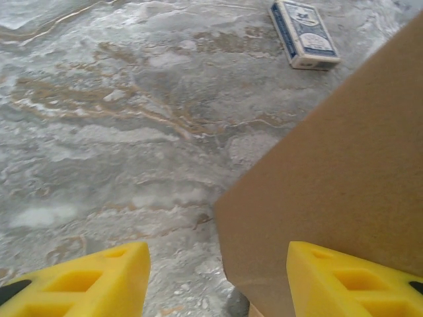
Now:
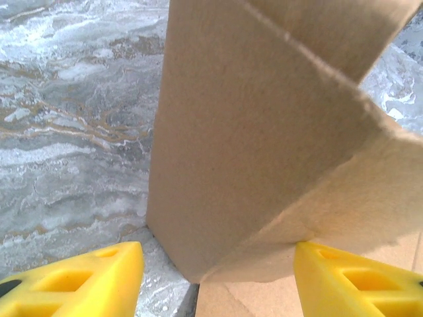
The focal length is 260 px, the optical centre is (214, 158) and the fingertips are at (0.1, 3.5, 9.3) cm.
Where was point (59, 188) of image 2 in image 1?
[146, 170]
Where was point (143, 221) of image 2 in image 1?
[216, 213]
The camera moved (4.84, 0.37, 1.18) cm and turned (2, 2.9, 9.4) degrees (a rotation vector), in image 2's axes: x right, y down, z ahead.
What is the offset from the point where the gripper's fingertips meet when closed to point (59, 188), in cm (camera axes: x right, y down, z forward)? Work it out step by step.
Same point in image 1: (146, 170)
Lens distortion: small
Corrected for the turn = (146, 170) rotated by (-2, -2.9, -9.4) degrees = (135, 192)
Disparity in x = 135 − 59 = 76 px
Pixels from centre = 135 − 214 = -79 px
Depth = (focal length × move right − pixels from centre × move ahead) / disparity = (260 × 4.84 − (-79) × 1.18) / 76 = (1258.4 − (-93.22)) / 76 = 1351.62 / 76 = 17.8 cm
Right of the camera ≈ -10.8 cm
Down from the camera ≈ 2.1 cm
Offset = (right, down, depth) − fingertips = (-10.8, 2.1, 17.8) − (0.1, 3.5, 9.3) = (-10.9, -1.4, 8.5) cm
If I closed now, would that point be between the fingertips? no
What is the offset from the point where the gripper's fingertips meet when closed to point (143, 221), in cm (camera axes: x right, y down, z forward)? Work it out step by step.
Same point in image 1: (216, 213)
Lens distortion: small
Corrected for the turn = (216, 213) rotated by (-2, -2.9, -9.4) degrees = (213, 223)
Disparity in x = 213 − 143 = 70 px
Pixels from centre = 213 − 214 = -1 px
Depth = (focal length × move right − pixels from centre × move ahead) / disparity = (260 × 4.84 − (-1) × 1.18) / 70 = (1258.4 − (-1.18)) / 70 = 1259.58 / 70 = 18.0 cm
Right of the camera = (x − centre x) × depth / focal length = (143 − 214) × 18.0 / 260 = -4.9 cm
Down from the camera = (y − centre y) × depth / focal length = (221 − 158) × 18.0 / 260 = 4.4 cm
Offset = (right, down, depth) − fingertips = (-4.9, 4.4, 18.0) − (0.1, 3.5, 9.3) = (-5.0, 0.9, 8.7) cm
If I closed now, would that point be between the fingertips? no
